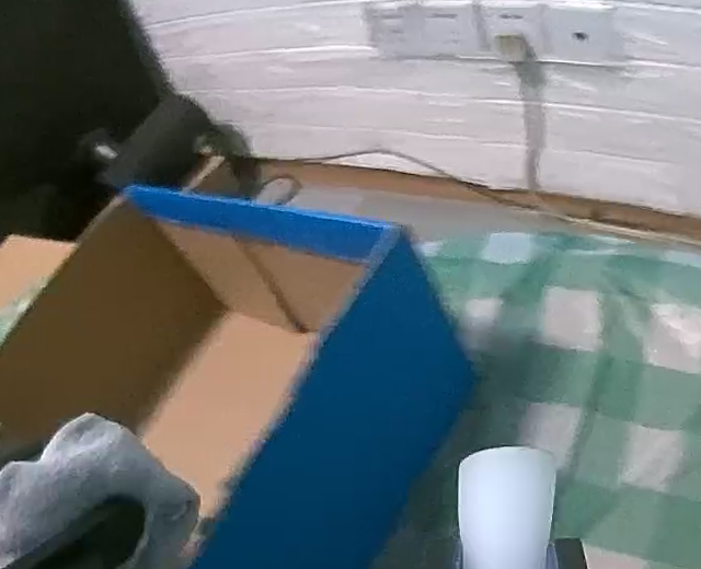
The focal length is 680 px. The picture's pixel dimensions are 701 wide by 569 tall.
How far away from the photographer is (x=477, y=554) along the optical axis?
0.107 metres

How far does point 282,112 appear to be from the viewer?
113.1 cm

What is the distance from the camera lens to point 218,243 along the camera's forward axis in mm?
384

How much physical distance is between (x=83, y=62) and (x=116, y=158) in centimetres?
18.7

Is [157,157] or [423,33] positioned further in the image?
[157,157]

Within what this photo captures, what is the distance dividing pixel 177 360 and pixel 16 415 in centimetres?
12.0

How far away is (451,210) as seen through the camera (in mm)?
1027

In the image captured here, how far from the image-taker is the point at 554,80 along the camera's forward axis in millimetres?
794

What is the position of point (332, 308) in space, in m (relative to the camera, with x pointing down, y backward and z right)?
(0.012, -0.362, -0.010)

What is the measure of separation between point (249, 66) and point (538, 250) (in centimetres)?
82.5

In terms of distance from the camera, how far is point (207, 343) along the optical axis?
44.8cm

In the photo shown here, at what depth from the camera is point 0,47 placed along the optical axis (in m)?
0.935

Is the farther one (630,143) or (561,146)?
(561,146)

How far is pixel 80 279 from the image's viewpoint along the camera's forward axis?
0.393 m

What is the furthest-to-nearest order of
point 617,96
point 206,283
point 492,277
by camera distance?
point 617,96
point 206,283
point 492,277

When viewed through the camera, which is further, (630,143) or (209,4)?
(209,4)

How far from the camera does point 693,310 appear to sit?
1.036 ft

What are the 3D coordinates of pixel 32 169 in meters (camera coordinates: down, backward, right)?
(-0.207, -1.046, -0.543)

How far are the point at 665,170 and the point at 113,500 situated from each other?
80.6 cm

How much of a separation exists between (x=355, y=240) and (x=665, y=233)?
699 mm

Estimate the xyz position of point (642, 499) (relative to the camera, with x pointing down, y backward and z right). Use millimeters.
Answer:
(97, -275, 131)

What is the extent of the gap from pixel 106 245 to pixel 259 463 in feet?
0.775

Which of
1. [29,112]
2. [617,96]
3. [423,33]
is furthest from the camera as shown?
[29,112]
